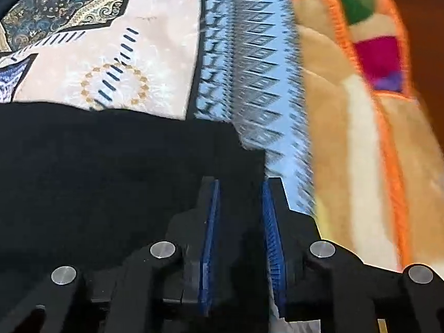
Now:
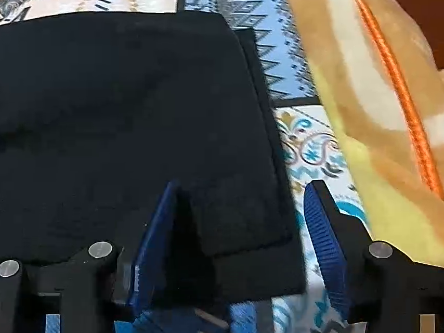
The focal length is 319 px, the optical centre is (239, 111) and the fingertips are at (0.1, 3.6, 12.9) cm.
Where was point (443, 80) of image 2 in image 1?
out of view
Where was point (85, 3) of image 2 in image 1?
[92, 76]
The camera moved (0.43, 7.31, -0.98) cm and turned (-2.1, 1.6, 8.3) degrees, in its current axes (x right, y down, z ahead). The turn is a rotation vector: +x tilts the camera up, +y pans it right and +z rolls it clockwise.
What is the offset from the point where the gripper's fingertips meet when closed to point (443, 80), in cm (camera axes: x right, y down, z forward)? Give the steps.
Same point in image 1: out of view, so can't triangulate
Depth by eye ~ 19.3 cm
Right of the camera ~ 14.6 cm
Down from the camera ~ -2.2 cm
Offset = (right, down, depth) - fingertips = (14.6, -2.2, 19.3) - (0.1, 3.6, 12.9) = (14.5, -5.8, 6.4) cm
Between the fingers? no
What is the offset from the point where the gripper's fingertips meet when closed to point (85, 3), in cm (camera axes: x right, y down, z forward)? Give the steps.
Same point in image 1: (92, 76)
Lens distortion: too large to triangulate
Depth by eye ~ 24.0 cm
Right of the camera ~ -13.2 cm
Down from the camera ~ -9.2 cm
Offset = (right, down, depth) - fingertips = (-13.2, -9.2, 24.0) - (0.1, 3.6, 12.9) = (-13.3, -12.8, 11.1) cm
Between the fingers? no
